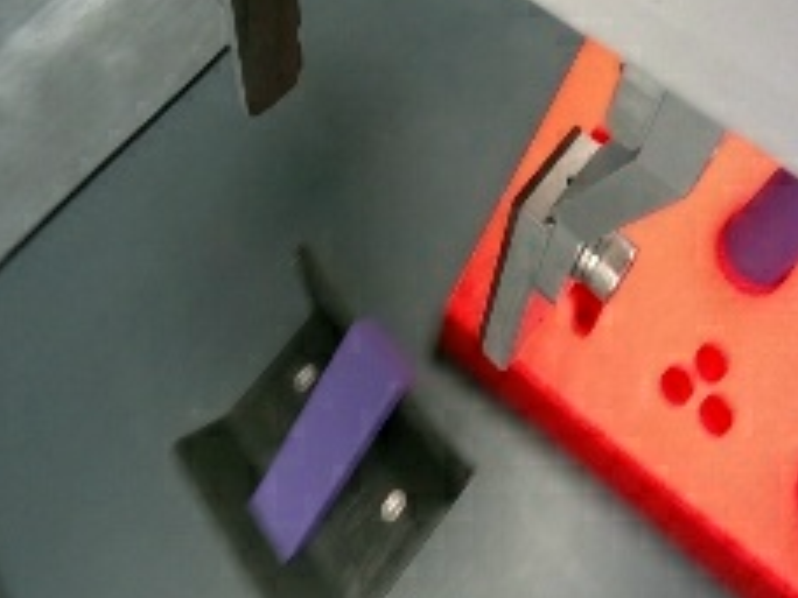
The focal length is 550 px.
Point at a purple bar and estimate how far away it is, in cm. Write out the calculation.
Location: (369, 375)
Endpoints: (296, 422), (354, 460)
Size in pixels = √((354 - 296)² + (460 - 422)²) = 69 px
True size ≈ 3.4 cm
Distance = focal length · true size / size in pixels = 550 · 3.4 / 69 = 27.1 cm
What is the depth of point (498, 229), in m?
0.303
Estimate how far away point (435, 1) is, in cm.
41.2
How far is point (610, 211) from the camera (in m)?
0.097
